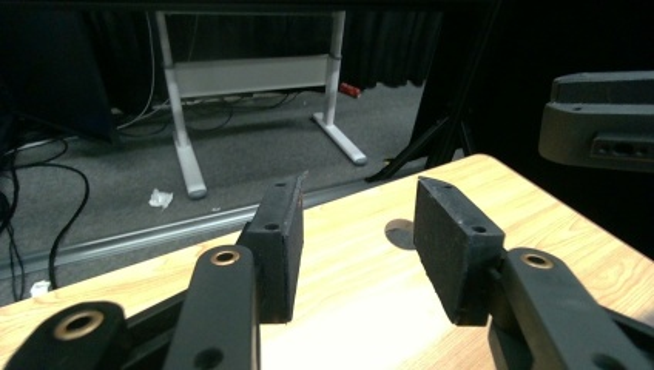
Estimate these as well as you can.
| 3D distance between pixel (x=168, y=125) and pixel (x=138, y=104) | 0.6 feet. |
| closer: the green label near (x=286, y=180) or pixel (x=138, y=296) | Not in the image. |
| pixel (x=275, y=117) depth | 6.1 feet. |
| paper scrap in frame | Yes. |
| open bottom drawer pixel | Not found. |
